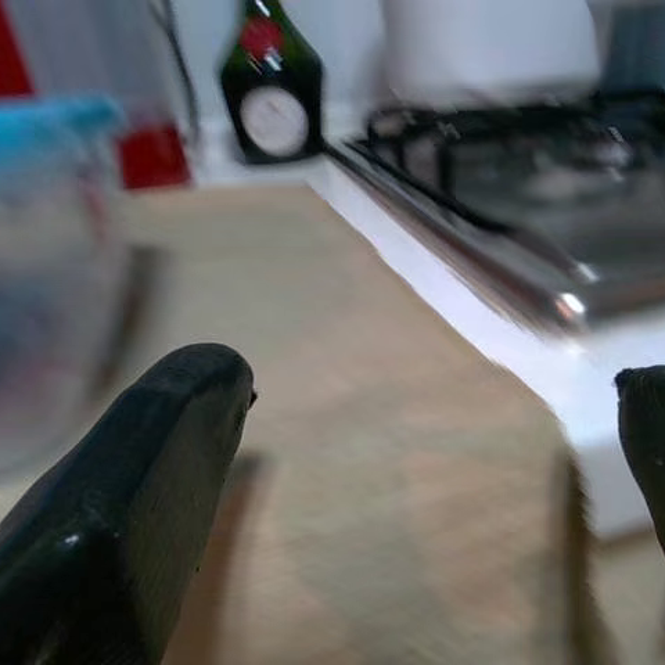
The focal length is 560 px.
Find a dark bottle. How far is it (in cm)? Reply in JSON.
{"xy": [273, 72], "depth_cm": 48.9}
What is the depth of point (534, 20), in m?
0.402
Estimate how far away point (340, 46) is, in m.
0.581
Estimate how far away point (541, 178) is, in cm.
31.5
